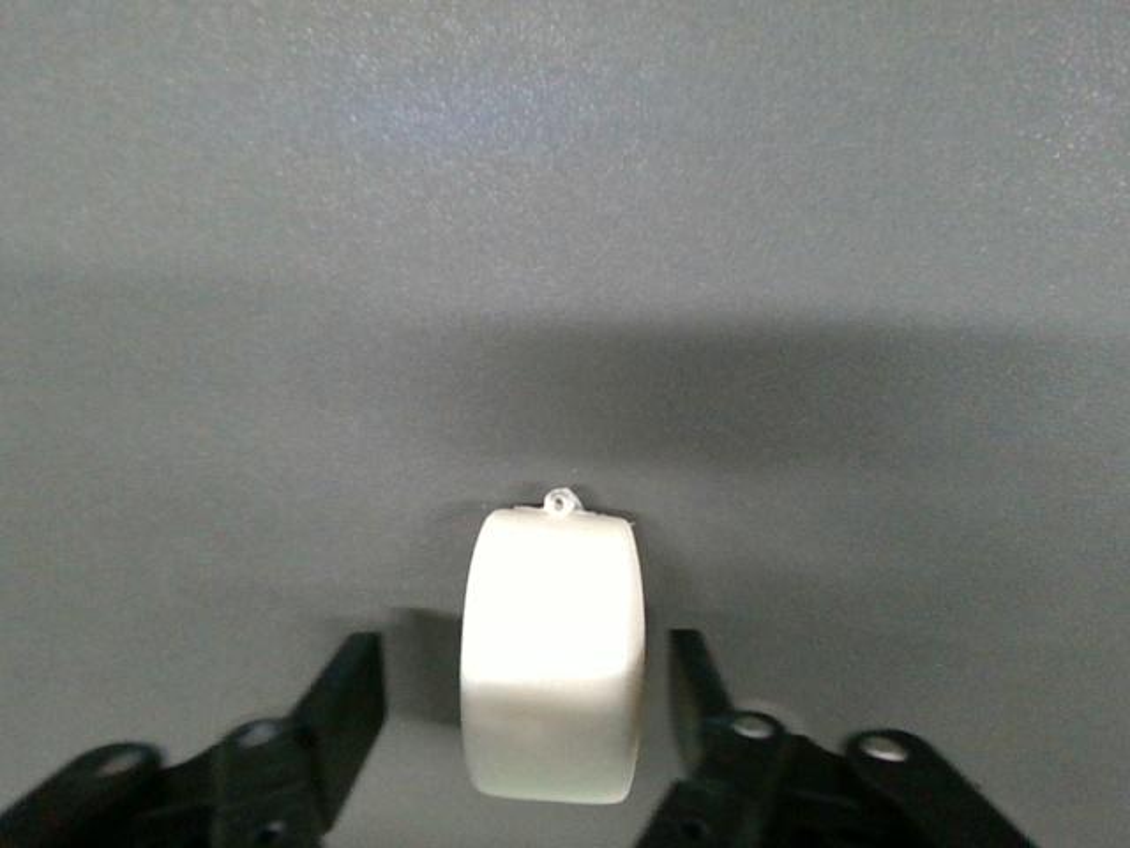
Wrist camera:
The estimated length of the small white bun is 6.5 centimeters.
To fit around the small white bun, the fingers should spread 3.7 centimeters.
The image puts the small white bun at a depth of 13.5 centimeters.
